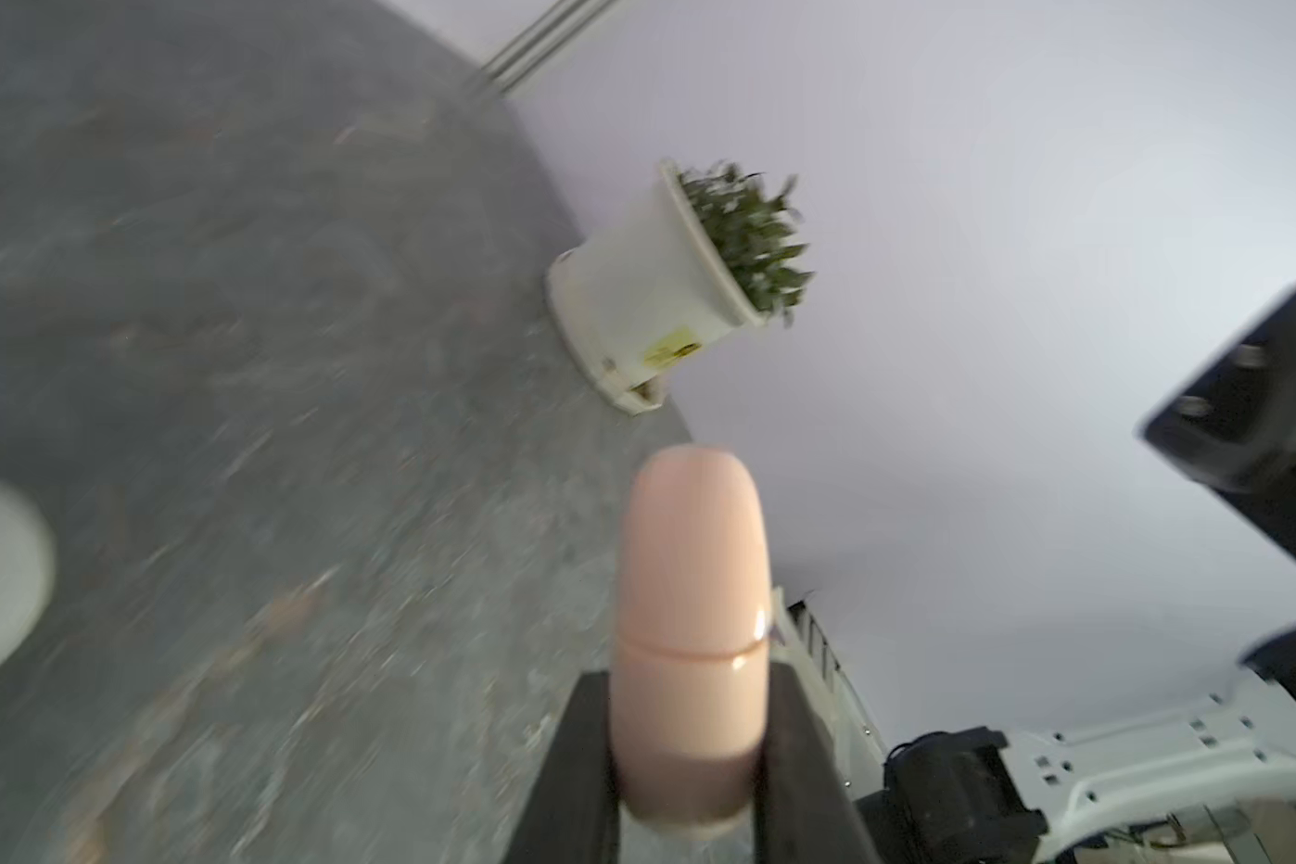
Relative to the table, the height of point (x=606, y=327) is 3.5 centimetres.
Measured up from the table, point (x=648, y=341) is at 5.7 centimetres.
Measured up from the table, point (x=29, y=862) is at 0.0 centimetres.
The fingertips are 15.3 centimetres off the table.
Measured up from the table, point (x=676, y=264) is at 11.3 centimetres.
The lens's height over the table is 20.3 centimetres.
